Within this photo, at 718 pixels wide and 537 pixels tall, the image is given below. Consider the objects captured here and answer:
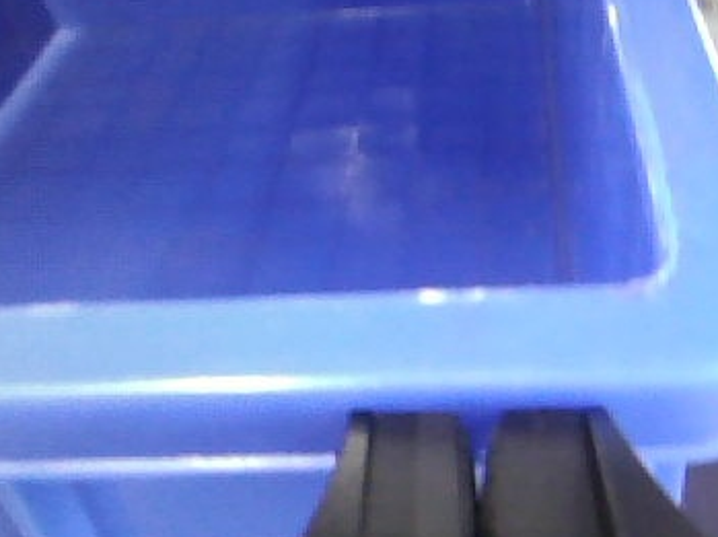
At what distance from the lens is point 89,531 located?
0.632 feet

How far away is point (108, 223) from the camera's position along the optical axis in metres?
0.457

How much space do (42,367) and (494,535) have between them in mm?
80

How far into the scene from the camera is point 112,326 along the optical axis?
0.513 feet

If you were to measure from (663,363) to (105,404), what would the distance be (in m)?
0.077

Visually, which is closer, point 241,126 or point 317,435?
point 317,435

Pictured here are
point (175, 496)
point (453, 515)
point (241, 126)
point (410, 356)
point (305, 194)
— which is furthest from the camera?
point (241, 126)

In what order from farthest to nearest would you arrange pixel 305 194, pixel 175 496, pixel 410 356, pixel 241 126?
pixel 241 126 > pixel 305 194 > pixel 175 496 > pixel 410 356

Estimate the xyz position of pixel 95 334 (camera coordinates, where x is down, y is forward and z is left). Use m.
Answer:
(0.009, 0.156, 0.038)

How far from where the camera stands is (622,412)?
0.130 meters

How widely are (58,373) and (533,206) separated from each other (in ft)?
0.976

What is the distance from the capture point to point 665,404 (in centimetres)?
13.0

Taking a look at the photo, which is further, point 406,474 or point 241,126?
point 241,126

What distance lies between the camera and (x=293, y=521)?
0.647 ft

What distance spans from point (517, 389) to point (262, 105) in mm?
404

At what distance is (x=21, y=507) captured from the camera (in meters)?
0.179

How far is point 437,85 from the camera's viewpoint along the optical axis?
507mm

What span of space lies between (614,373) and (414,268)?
0.903ft

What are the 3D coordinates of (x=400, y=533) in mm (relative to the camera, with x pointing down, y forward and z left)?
(25, 100, -4)

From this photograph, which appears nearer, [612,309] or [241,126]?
[612,309]

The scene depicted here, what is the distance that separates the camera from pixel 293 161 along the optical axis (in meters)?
0.474

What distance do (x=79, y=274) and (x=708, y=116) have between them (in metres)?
0.319

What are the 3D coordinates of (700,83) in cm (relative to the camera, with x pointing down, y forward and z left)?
(-3.2, 16.9, -5.9)
